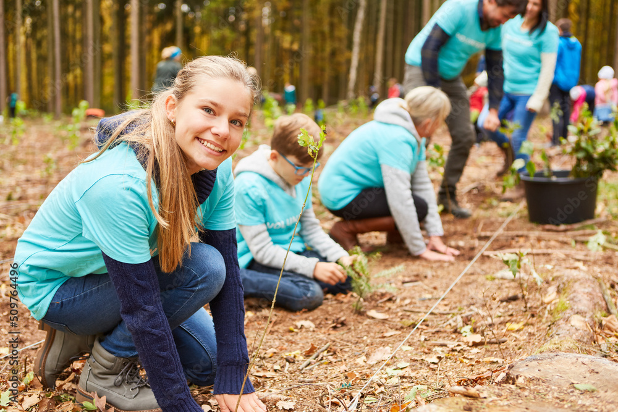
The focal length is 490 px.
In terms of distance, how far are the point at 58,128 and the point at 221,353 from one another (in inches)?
287

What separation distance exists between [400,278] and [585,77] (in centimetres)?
2348

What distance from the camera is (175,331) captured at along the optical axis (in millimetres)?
1978

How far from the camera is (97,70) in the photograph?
14969 millimetres

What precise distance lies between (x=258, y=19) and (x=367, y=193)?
12025mm

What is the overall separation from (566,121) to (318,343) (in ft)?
22.9

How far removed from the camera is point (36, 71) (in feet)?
93.8

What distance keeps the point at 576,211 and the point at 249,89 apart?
128 inches

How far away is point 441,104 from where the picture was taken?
128 inches

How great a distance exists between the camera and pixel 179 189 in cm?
149

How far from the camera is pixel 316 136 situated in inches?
100

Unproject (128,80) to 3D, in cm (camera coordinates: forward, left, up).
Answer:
(2912, 1085, 753)

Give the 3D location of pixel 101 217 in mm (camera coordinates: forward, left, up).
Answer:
(1399, 600, -34)

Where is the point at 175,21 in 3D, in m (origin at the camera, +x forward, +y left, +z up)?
(22.62, 6.21, 8.62)

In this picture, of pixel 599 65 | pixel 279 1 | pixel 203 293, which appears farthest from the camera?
pixel 599 65

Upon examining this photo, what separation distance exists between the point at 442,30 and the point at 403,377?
2957 millimetres

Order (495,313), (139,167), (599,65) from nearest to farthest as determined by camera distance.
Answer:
(139,167) < (495,313) < (599,65)

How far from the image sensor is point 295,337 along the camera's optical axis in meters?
2.45

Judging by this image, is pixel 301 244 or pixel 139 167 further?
pixel 301 244

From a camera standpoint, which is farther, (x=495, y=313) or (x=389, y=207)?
(x=389, y=207)

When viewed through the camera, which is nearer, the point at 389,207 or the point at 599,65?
the point at 389,207

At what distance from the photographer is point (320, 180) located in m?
3.65

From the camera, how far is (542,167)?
6.07 meters
